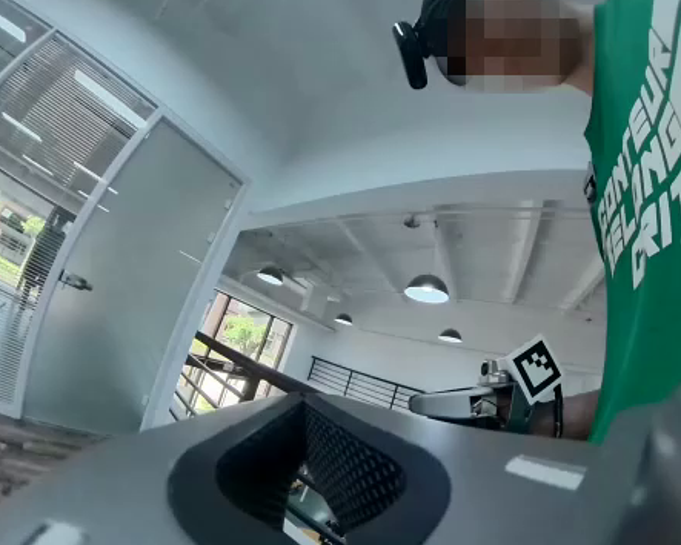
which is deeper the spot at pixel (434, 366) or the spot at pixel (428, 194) the spot at pixel (434, 366)
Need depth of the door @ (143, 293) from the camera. 45.4 in
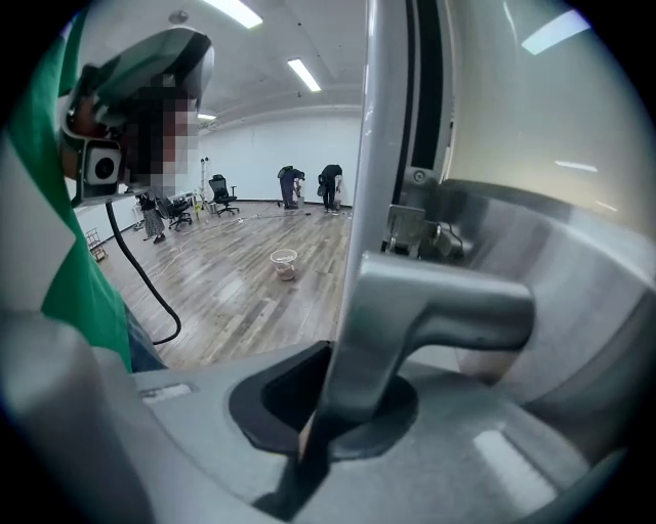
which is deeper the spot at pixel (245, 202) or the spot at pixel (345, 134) the spot at pixel (245, 202)
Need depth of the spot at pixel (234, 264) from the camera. 71.0 in
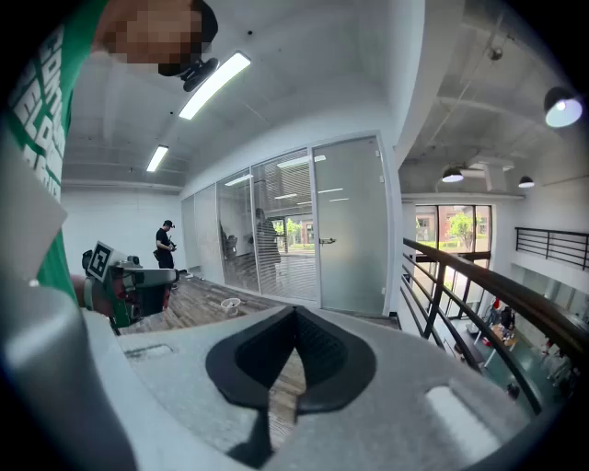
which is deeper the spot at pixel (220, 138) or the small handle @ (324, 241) the spot at pixel (220, 138)
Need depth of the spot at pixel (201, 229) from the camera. 124.7 in
